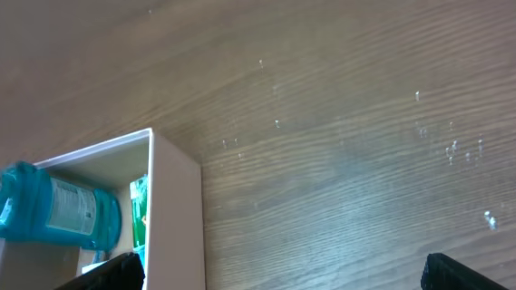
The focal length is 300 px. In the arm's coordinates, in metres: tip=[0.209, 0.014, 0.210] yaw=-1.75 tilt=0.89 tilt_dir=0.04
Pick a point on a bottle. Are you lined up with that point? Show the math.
Bottle: at (48, 211)
Spot straight below the gripper: (337, 287)
Offset right in the image ≈ -0.282 m
Offset up in the image ≈ 0.069 m
Image right, in the arm's axes = (cos(yaw), sin(yaw)) = (cos(-1.75), sin(-1.75)) = (-0.178, -0.984)
Image up, in the arm's axes = (-sin(yaw), cos(yaw)) = (0.984, -0.178)
Move = offset right × image right + offset up × image up = -0.282 × (-0.178, -0.984) + 0.069 × (0.984, -0.178) = (0.118, 0.265) m
Target = tip + move = (0.209, 0.014) + (0.118, 0.265) = (0.327, 0.279) m
Distance to move = √(0.118² + 0.265²) = 0.290 m
Lined up (within 0.02 m)? 0.290 ≥ 0.02, so no
